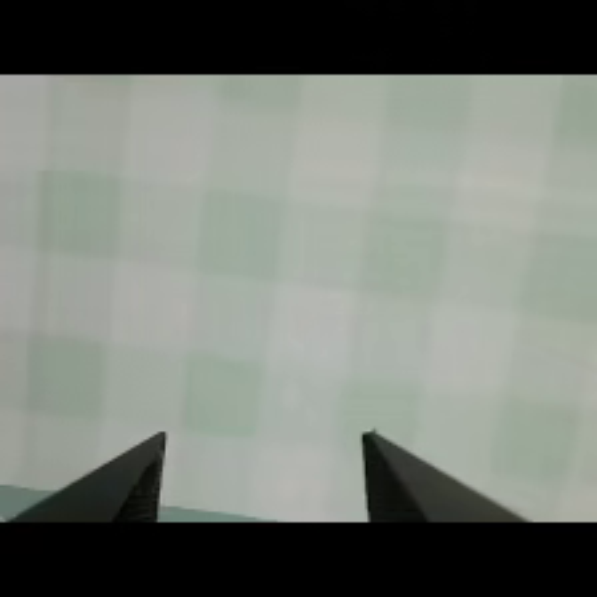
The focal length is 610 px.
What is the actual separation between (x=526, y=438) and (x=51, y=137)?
0.281 metres

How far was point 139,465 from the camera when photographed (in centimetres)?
16.6

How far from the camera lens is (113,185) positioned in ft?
0.982

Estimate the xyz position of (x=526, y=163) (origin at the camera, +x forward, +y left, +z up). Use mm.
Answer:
(298, -130, 82)

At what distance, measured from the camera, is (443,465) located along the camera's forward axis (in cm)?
31.6

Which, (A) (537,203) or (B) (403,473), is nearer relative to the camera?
(B) (403,473)

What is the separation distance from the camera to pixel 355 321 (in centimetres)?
30.8

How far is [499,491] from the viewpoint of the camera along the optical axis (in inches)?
12.52

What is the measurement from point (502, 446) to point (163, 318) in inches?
7.30

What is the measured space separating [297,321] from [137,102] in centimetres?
13.1

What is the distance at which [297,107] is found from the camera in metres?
0.293

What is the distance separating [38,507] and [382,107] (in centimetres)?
24.0

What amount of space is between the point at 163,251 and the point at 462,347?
0.518ft

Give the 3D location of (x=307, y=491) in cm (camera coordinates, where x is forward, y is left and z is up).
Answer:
(31.9, -2.6, -8.3)

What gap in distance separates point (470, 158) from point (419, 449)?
147mm

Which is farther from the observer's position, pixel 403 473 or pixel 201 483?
pixel 201 483

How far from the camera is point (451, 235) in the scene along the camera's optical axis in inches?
11.91

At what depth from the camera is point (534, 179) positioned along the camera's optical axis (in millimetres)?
299

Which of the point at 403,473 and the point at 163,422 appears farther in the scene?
the point at 163,422

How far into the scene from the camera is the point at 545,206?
0.301m

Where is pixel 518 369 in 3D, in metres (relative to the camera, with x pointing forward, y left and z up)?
(0.310, -0.132, -0.019)
